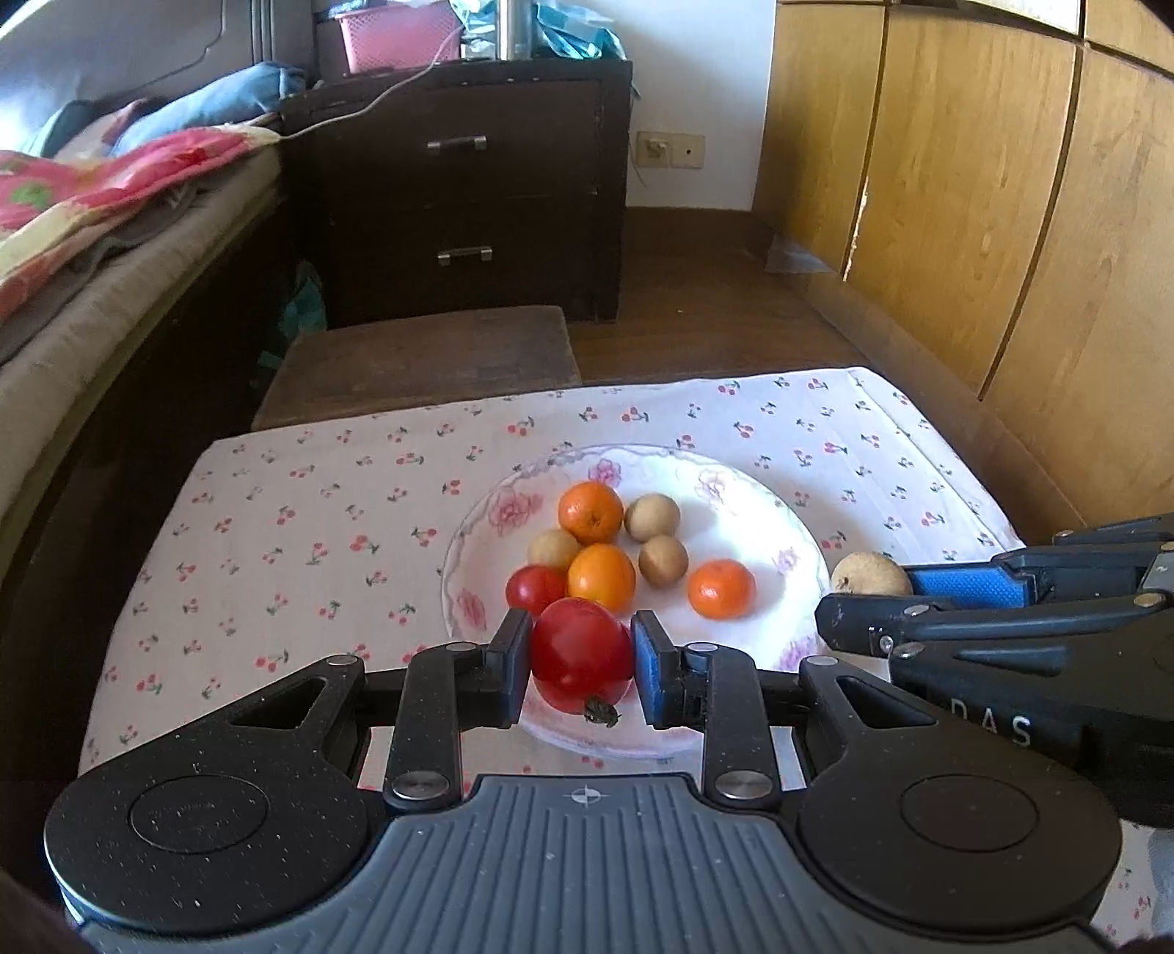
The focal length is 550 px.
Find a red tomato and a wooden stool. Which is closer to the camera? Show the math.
Red tomato: pixel (580, 650), depth ≈ 13.5 cm
Wooden stool: pixel (458, 356), depth ≈ 45.3 cm
Depths: 13.5 < 45.3
Closer: red tomato
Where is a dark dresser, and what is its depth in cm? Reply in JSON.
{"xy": [483, 187], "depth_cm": 77.8}
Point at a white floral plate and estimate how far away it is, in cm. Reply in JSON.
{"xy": [731, 514], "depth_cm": 30.0}
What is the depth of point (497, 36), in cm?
65.8
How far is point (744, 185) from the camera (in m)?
1.216
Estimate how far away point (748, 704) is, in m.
0.081
